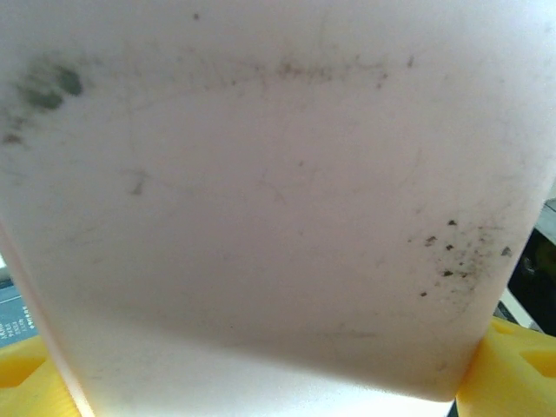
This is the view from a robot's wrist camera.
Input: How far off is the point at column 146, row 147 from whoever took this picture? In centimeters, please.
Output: approximately 5.0 centimeters
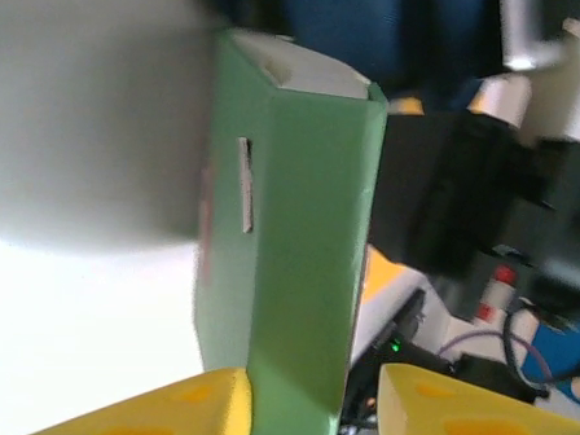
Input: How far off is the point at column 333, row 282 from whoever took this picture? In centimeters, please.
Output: approximately 8.5 centimeters
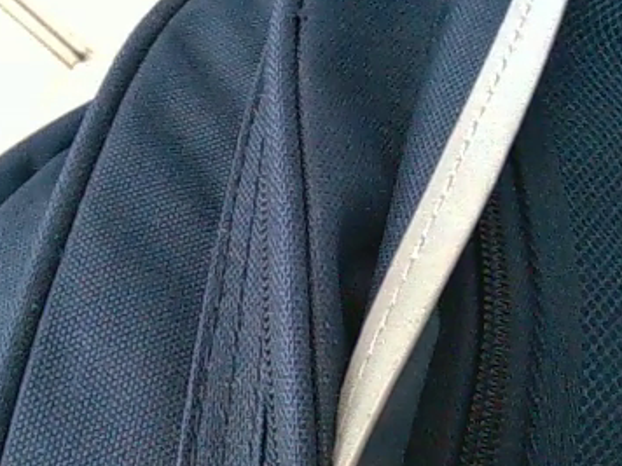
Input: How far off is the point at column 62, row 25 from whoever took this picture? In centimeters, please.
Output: approximately 89.1 centimeters
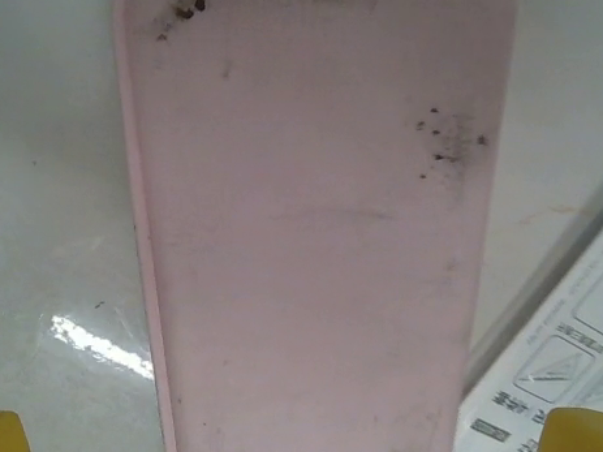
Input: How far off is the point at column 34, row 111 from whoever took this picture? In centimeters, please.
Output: approximately 12.6 centimeters
